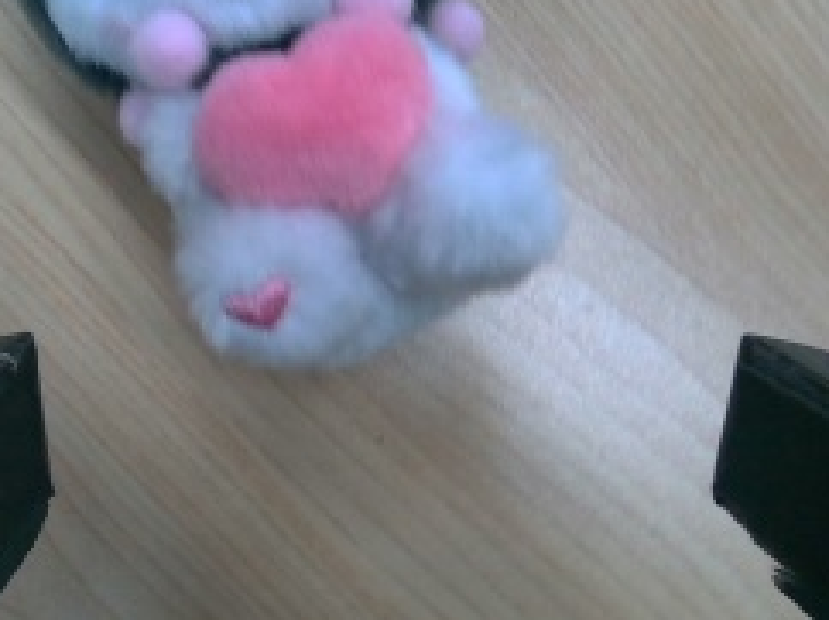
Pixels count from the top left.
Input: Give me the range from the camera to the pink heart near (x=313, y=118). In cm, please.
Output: That's 9.2 cm.
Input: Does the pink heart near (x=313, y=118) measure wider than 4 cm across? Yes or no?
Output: No
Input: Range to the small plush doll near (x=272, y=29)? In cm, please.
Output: About 10.0 cm from the camera.
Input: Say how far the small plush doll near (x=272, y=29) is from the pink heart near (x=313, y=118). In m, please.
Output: About 0.017 m apart.
